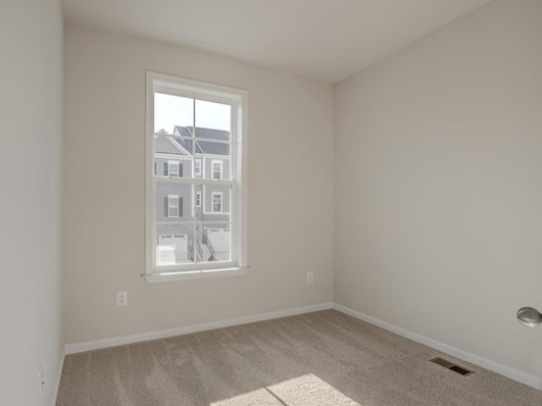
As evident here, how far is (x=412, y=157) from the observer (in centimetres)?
313

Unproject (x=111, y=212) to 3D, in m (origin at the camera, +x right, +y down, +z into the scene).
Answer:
(-1.37, 0.08, 2.81)

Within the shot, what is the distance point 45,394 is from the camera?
1.64 meters

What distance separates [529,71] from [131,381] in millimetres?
3395

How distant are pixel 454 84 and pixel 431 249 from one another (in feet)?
4.50

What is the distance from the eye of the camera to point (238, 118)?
11.5 feet

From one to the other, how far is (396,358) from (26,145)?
110 inches

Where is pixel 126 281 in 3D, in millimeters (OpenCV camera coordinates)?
(-1262, 679, 2862)

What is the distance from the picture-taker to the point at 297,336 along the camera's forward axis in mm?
3122

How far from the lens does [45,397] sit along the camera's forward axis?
1.64 meters

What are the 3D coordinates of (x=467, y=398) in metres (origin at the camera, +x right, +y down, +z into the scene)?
(1.21, 1.21, 2.15)

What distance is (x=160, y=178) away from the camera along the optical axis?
10.2 feet

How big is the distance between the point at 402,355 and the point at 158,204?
2.45 metres

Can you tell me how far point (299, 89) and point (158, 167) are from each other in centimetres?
183

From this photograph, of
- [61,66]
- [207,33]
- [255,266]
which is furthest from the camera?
[255,266]

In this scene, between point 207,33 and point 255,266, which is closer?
point 207,33

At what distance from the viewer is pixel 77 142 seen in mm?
2671

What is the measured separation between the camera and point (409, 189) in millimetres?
3158

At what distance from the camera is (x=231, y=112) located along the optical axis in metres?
3.51

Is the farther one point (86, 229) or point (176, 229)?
point (176, 229)

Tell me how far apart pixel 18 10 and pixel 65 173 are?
178cm

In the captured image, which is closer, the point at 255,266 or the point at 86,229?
the point at 86,229

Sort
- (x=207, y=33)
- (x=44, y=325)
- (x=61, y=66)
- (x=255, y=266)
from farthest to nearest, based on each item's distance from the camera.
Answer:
(x=255, y=266), (x=207, y=33), (x=61, y=66), (x=44, y=325)
